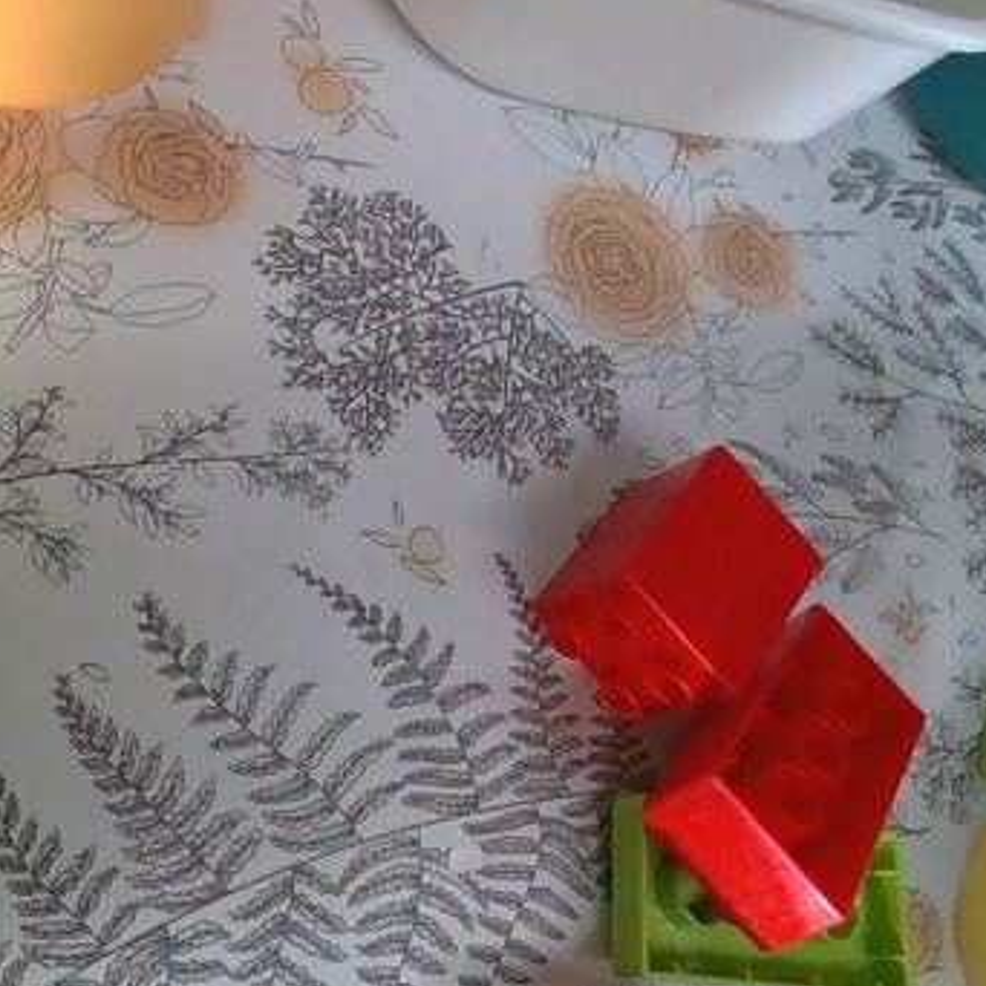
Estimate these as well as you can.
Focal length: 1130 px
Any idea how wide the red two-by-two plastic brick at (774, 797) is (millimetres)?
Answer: 36 millimetres
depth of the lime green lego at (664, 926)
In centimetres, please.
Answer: 20.5 centimetres
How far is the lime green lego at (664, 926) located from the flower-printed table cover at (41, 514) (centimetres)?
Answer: 13.4 centimetres
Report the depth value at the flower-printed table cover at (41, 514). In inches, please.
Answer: 7.5 inches
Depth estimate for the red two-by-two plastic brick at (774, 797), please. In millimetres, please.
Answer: 192 millimetres
